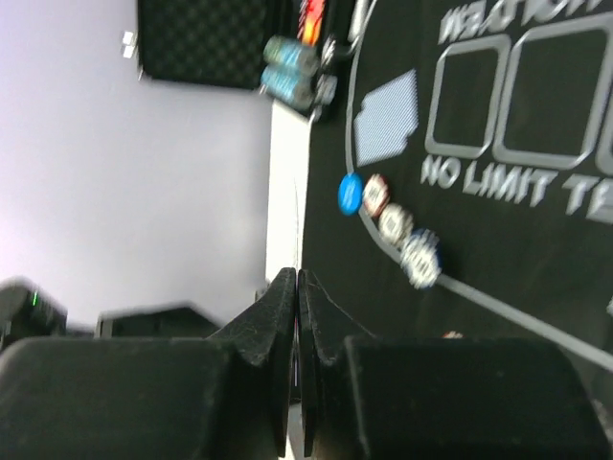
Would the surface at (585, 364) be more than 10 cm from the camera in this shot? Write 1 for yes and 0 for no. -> 1
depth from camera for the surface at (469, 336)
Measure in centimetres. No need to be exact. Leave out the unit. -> 35
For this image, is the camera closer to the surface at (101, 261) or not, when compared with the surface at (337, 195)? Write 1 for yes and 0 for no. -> 0
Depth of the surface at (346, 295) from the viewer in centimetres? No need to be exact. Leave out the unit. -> 54
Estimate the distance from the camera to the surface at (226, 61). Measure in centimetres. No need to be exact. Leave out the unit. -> 64
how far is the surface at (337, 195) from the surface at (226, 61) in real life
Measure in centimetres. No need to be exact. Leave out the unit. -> 32
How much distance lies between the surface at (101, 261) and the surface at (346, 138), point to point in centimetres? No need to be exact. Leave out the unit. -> 53
